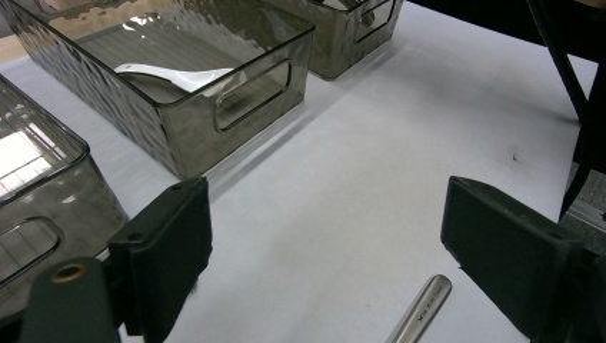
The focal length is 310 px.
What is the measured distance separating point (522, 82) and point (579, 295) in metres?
0.408

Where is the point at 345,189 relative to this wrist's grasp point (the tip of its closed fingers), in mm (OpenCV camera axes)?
(24, 7, 136)

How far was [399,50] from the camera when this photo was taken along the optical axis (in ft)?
1.308

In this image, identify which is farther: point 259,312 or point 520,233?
point 259,312

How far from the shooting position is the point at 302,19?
0.264 meters

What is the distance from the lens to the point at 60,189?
150 millimetres

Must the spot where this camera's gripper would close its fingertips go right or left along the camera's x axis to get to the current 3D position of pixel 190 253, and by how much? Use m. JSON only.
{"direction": "left", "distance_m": 0.040}

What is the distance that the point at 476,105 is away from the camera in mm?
339

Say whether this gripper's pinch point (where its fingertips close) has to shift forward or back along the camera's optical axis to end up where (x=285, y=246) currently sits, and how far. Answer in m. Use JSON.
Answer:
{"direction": "forward", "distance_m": 0.100}

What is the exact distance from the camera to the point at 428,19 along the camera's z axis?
0.467 metres

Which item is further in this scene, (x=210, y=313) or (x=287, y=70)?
(x=287, y=70)

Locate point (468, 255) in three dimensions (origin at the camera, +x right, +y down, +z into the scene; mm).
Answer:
(47, 24, 88)

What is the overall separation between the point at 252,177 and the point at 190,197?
0.165 m

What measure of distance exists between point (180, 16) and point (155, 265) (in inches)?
15.20

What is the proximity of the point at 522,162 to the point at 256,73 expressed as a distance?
255mm

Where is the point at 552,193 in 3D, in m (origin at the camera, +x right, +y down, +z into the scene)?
(0.216, 0.019, 0.266)

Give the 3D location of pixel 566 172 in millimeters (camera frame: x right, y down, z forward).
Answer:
(244, 0, 285)

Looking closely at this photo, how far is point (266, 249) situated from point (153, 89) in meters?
0.203

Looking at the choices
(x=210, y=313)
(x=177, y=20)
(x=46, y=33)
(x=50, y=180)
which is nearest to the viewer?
(x=50, y=180)

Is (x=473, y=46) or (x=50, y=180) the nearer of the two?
(x=50, y=180)

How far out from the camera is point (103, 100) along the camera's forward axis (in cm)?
24.4

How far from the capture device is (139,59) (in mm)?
333

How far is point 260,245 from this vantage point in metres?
0.213

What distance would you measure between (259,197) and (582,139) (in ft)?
1.123

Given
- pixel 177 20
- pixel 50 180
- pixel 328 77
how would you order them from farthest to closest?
1. pixel 177 20
2. pixel 328 77
3. pixel 50 180

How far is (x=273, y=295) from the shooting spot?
0.631 ft

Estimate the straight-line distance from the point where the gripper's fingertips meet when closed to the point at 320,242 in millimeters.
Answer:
113
